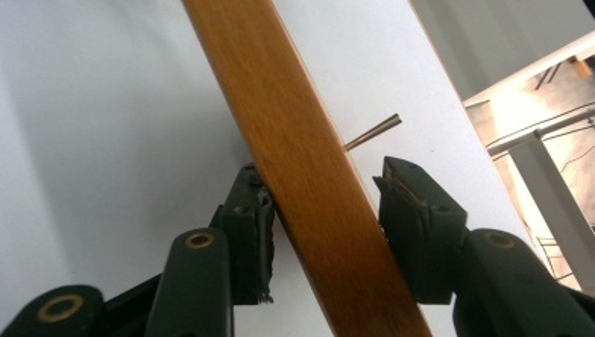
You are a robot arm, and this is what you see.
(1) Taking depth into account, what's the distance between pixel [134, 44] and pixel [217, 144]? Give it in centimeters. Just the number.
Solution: 7.5
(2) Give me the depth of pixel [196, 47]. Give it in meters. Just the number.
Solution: 0.217
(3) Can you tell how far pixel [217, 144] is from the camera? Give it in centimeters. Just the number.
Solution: 20.1
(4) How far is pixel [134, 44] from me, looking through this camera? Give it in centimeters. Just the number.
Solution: 19.1
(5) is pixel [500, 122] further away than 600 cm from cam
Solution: No.
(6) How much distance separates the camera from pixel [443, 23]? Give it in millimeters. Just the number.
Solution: 1635
